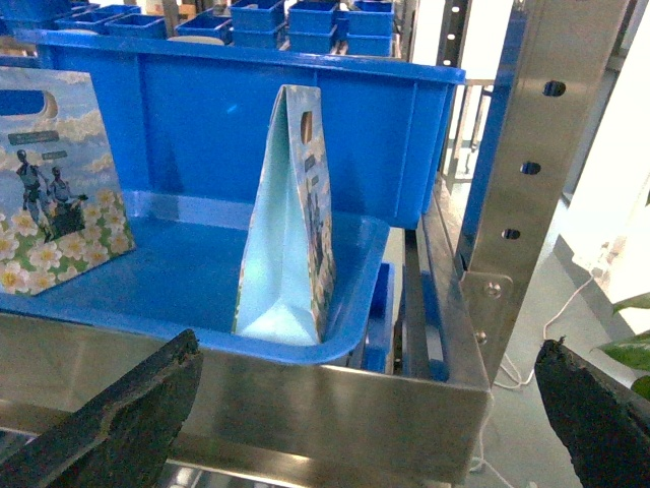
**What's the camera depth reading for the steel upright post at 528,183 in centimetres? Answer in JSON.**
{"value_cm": 27.1}

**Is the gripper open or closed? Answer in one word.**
Open

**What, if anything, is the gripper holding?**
The gripper isn't holding anything.

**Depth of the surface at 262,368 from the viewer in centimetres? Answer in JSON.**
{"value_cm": 21.2}

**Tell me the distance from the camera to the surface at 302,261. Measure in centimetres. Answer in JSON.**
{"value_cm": 24.5}

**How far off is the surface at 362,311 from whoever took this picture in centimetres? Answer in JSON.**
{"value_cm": 24.9}

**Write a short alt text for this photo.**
Two patterned bags stand in a blue tray on a metal frame, with dark gripper fingers at the bottom edges.

